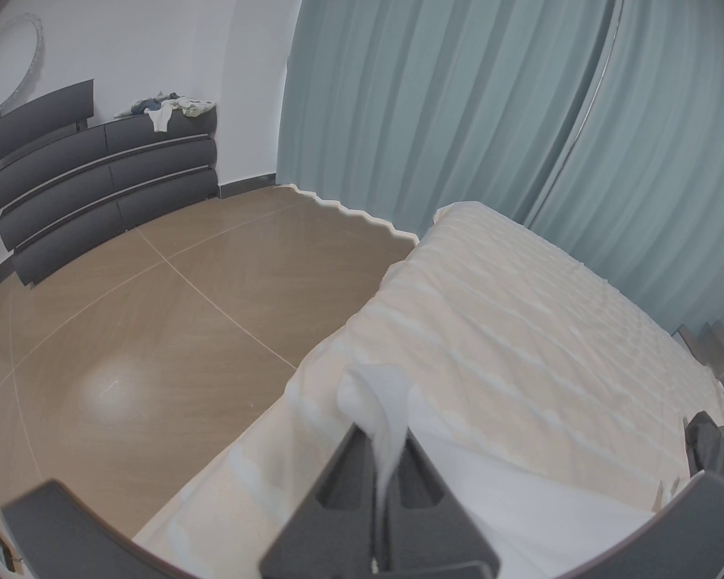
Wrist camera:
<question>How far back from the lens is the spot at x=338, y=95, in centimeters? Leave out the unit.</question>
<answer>110.9</answer>
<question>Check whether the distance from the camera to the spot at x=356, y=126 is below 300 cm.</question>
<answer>yes</answer>
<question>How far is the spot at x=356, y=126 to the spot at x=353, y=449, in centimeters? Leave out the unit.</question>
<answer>148.1</answer>
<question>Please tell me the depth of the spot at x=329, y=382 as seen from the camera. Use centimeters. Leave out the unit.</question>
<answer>21.1</answer>
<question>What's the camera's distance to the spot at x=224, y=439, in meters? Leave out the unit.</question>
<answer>0.457</answer>
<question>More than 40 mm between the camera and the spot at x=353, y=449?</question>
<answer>yes</answer>
